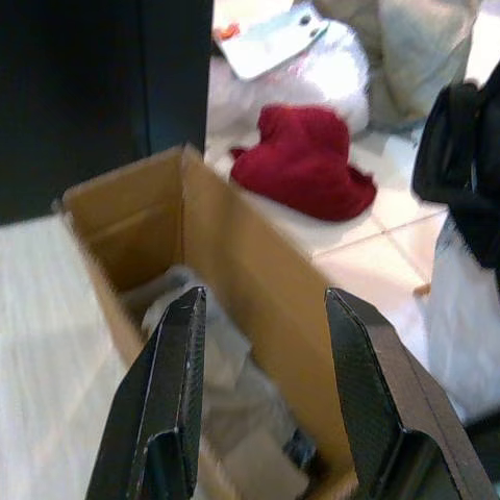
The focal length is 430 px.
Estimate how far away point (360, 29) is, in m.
1.130
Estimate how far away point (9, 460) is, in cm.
66.5
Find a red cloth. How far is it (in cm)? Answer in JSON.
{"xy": [299, 167], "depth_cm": 99.3}
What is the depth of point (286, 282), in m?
0.504
